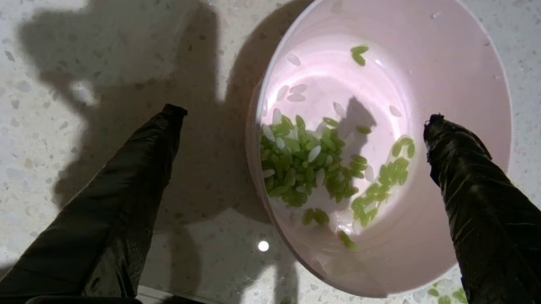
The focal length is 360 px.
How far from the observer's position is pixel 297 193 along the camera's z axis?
0.647 feet

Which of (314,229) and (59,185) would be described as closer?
(59,185)

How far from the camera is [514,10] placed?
0.282 m

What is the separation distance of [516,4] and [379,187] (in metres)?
0.200

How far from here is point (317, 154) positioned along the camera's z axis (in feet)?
0.660

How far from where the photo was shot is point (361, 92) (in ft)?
0.681

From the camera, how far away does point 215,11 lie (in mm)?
186

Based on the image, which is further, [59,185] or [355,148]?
[355,148]

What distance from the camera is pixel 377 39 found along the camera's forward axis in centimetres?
19.3

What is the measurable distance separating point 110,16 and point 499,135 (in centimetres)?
19.7

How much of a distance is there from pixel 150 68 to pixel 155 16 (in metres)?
0.025

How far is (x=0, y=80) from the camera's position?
0.488 feet

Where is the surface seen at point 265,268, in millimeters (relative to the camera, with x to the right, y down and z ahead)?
(-3, 65, 200)

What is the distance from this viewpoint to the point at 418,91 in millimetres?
204

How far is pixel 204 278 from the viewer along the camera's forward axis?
0.186 meters

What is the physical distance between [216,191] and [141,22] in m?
0.091

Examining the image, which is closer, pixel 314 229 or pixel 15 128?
pixel 15 128

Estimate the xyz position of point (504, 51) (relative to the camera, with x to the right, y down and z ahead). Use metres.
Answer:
(0.180, -0.077, 0.278)

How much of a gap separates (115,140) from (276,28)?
103mm

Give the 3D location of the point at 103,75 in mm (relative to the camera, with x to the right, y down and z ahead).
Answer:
(-77, -35, 165)
